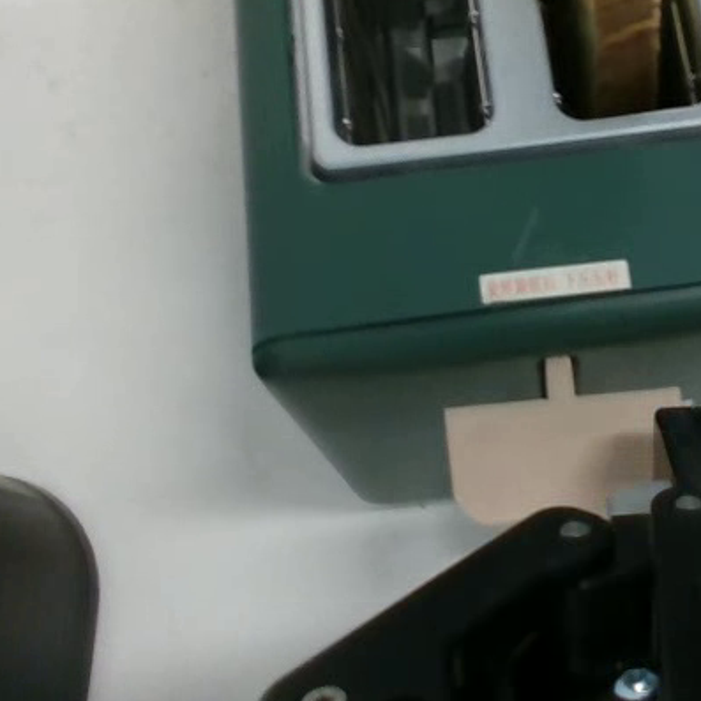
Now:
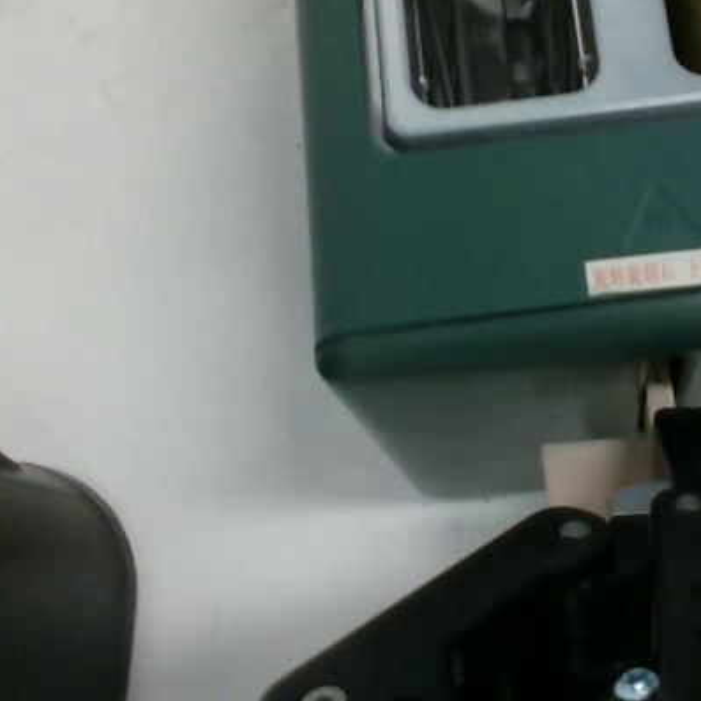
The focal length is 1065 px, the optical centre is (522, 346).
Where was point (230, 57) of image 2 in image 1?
[189, 102]
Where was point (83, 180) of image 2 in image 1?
[50, 215]
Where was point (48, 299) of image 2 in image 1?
[16, 324]
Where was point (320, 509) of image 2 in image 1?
[268, 515]
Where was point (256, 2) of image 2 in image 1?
[214, 52]
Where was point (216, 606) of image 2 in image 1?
[170, 605]
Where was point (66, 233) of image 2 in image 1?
[33, 264]
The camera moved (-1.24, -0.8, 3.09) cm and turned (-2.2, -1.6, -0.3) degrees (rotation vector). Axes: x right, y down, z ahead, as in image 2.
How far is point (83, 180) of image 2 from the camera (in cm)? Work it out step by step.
In image 1: (50, 215)
Lens distortion: small
Without the rotation = (50, 215) rotated by (2.2, 1.6, 0.3) degrees = (83, 173)
Parallax in y = 173 − 180 = -7 px, too small to triangulate
Depth by eye ≈ 36.1 cm
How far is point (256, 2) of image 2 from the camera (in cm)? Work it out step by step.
In image 1: (214, 52)
Lens distortion: small
Without the rotation = (214, 52) rotated by (2.2, 1.6, 0.3) degrees = (244, 8)
Parallax in x = 244 − 256 = -12 px
Pixels from centre = 244 − 522 = -278 px
Depth = (focal length × move right − pixels from centre × move ahead) / parallax = (1065 × (-1.24) − (-278) × 3.09) / (-12) = (-1320.6 − (-859.02)) / (-12) = -461.58 / (-12) = 38.5 cm
